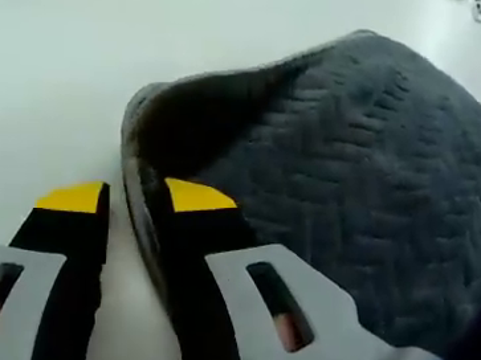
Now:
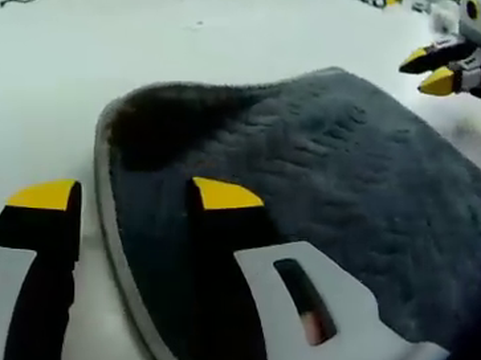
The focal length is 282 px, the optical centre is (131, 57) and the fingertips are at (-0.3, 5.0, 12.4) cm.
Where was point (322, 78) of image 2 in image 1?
[358, 42]
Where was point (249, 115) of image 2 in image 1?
[295, 90]
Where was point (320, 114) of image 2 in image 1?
[368, 83]
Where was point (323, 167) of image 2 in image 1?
[382, 145]
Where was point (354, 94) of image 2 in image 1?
[393, 59]
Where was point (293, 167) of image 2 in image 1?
[353, 148]
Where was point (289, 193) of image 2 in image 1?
[353, 179]
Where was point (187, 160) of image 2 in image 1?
[237, 150]
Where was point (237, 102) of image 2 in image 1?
[283, 77]
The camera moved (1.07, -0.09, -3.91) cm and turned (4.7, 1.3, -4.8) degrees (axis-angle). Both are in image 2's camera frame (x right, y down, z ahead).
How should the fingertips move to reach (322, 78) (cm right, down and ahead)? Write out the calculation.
Same point in image 1: (358, 42)
Lens distortion: too large to triangulate
Estimated depth ≈ 25.7 cm
Right of the camera ≈ 20.9 cm
Down from the camera ≈ 2.3 cm
From the fingertips = (right, down, depth) − fingertips = (20.9, 2.3, 25.7) − (-0.3, 5.0, 12.4) = (21.2, -2.7, 13.3) cm
Between the fingers? no
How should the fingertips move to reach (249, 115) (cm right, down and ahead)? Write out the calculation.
Same point in image 1: (295, 90)
Lens distortion: too large to triangulate
Estimated depth ≈ 20.4 cm
Right of the camera ≈ 9.2 cm
Down from the camera ≈ 4.6 cm
From the fingertips = (right, down, depth) − fingertips = (9.2, 4.6, 20.4) − (-0.3, 5.0, 12.4) = (9.5, -0.4, 8.0) cm
Between the fingers? no
